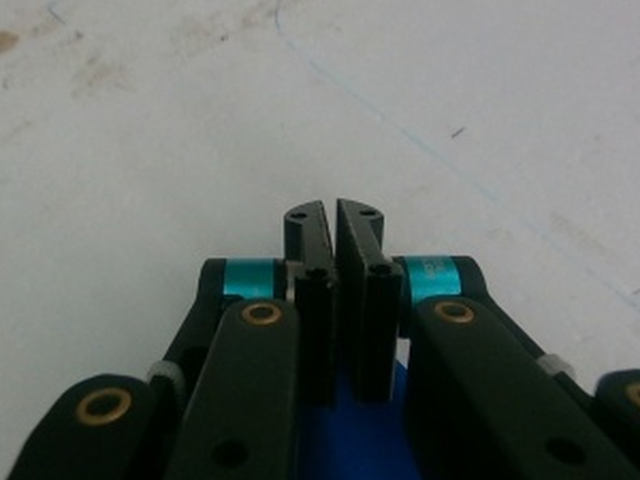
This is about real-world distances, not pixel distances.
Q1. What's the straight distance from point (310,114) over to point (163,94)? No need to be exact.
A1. 5 centimeters.

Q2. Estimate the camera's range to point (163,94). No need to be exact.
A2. 15 centimeters.

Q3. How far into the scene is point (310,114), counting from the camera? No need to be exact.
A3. 15 centimeters.

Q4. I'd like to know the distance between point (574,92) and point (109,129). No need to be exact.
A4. 15 centimeters.

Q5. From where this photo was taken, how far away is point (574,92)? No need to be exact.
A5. 16 centimeters.

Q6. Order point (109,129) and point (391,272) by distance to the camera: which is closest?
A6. Point (391,272).

